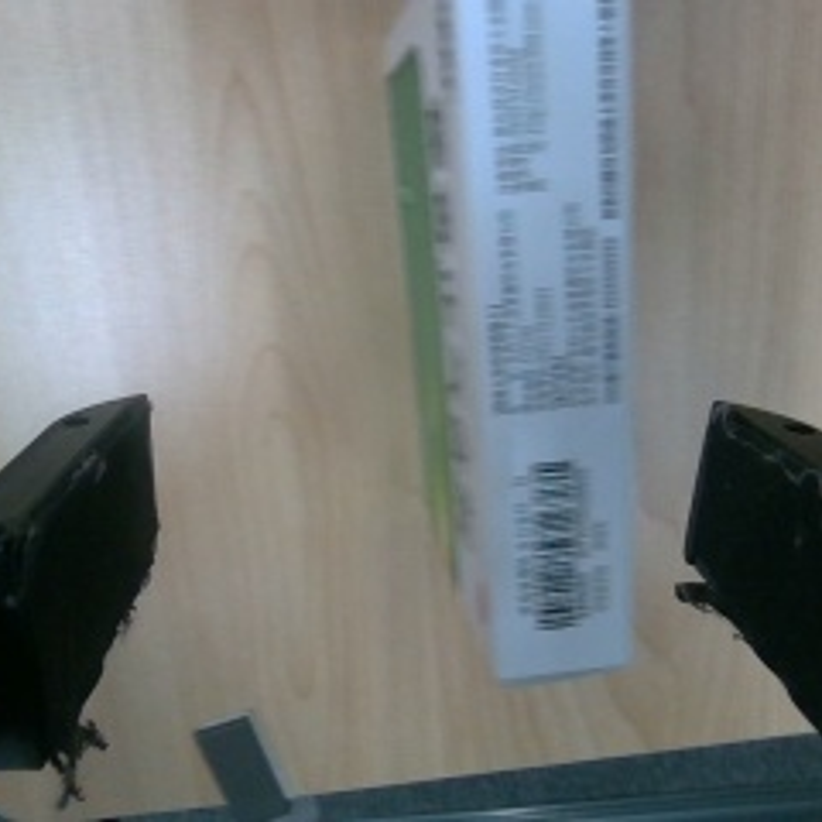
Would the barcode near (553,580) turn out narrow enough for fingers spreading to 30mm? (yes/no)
Yes
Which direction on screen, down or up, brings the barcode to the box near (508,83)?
Up
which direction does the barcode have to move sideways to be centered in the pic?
Left
